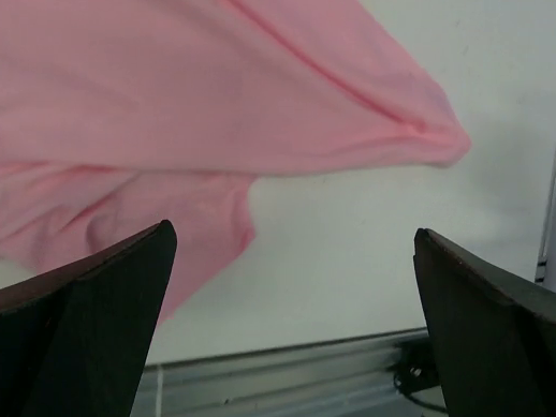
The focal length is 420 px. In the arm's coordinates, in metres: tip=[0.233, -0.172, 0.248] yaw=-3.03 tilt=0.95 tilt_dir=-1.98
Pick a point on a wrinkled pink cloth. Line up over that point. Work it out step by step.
Wrinkled pink cloth: pixel (157, 66)
Where the gripper would land: (138, 182)
Gap right in the picture ≈ 0.017 m
Gap up in the picture ≈ 0.095 m
Picture right, in the arm's axes = (cos(yaw), sin(yaw)) = (cos(-3.03), sin(-3.03)) = (-0.994, -0.111)
Picture up, in the arm's axes = (-sin(yaw), cos(yaw)) = (0.111, -0.994)
Move = gap right × picture right + gap up × picture up = 0.017 × (-0.994, -0.111) + 0.095 × (0.111, -0.994) = (-0.006, -0.096) m
Goal = tip + move = (0.233, -0.172) + (-0.006, -0.096) = (0.227, -0.268) m
Distance to move = √((-0.006)² + (-0.096)²) = 0.096 m
Lined up to begin with (within 0.02 m)? 0.096 ≥ 0.02, so no
